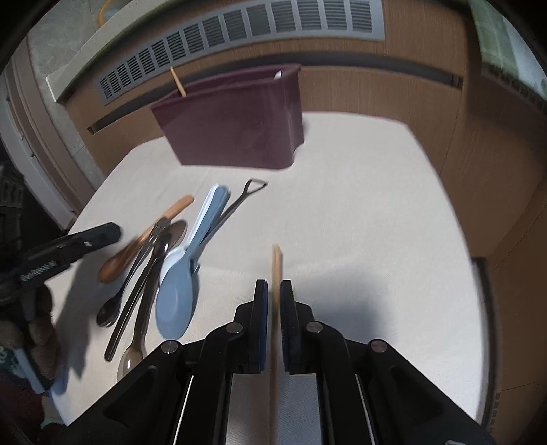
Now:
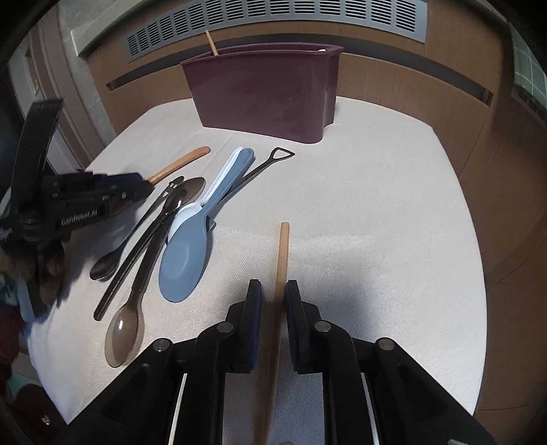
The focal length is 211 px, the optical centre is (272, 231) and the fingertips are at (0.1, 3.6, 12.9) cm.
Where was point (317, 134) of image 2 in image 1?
[287, 158]
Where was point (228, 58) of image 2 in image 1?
[191, 99]
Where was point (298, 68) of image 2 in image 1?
[257, 99]
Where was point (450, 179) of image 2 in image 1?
[429, 180]
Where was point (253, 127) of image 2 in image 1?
[227, 160]
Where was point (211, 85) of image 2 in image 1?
[181, 125]
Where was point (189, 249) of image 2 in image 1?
[177, 292]
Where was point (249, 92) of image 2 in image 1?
[216, 128]
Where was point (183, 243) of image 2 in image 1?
[172, 286]
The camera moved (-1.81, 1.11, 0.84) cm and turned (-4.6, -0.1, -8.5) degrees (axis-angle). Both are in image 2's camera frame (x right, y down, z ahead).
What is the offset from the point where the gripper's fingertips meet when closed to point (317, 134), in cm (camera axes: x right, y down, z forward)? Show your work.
In image 1: (287, 158)
Lens distortion: too large to triangulate
Depth ≈ 20.7 cm
Right of the camera ≈ 4.9 cm
Down from the camera ≈ -10.6 cm
Offset = (right, down, depth) - fingertips = (4.9, -10.6, 20.7) - (0.1, 3.6, 12.9) = (4.8, -14.2, 7.8) cm
Between the fingers? no
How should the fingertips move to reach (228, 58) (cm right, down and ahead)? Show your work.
In image 1: (191, 99)
Lens distortion: too large to triangulate
Depth ≈ 15.9 cm
Right of the camera ≈ -4.5 cm
Down from the camera ≈ -17.8 cm
Offset = (right, down, depth) - fingertips = (-4.5, -17.8, 15.9) - (0.1, 3.6, 12.9) = (-4.6, -21.4, 3.0) cm
Between the fingers? no
